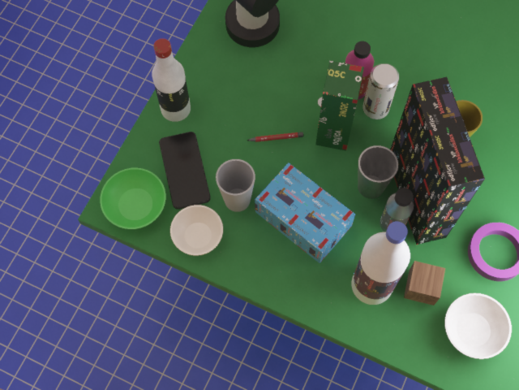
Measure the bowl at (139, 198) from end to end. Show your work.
Real size ≈ 12.0 cm
Edge pixels: (100, 198), (165, 198)
Apparent size = 165 − 100 = 65 px
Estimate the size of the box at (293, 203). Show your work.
Real size ≈ 16.3 cm
Edge pixels: (269, 184), (338, 240)
Apparent size = √((338 − 269)² + (240 − 184)²) = 89 px
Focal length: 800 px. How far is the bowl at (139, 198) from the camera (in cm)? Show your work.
Distance = focal length × real size / apparent size = 800 × 12.0 / 65 = 147.7 cm
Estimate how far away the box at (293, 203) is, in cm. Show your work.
Distance = focal length × real size / apparent size = 800 × 16.3 / 89 = 146.5 cm
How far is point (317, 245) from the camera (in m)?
1.433
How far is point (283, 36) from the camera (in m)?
1.672
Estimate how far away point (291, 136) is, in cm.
157.8
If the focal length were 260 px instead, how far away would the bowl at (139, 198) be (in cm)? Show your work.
Distance = focal length × real size / apparent size = 260 × 12.0 / 65 = 48.0 cm
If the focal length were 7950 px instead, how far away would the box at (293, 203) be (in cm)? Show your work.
Distance = focal length × real size / apparent size = 7950 × 16.3 / 89 = 1456.0 cm
